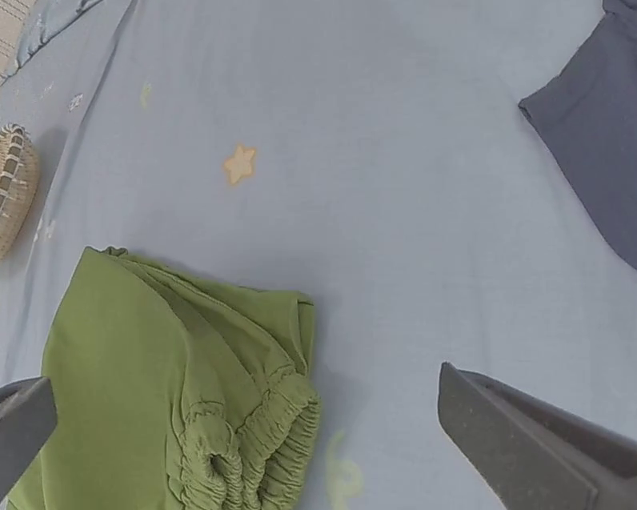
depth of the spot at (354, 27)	30.3 cm
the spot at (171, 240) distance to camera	34.8 cm
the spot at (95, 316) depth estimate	29.0 cm
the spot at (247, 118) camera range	33.9 cm
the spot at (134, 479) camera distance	24.3 cm
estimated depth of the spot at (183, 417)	22.7 cm
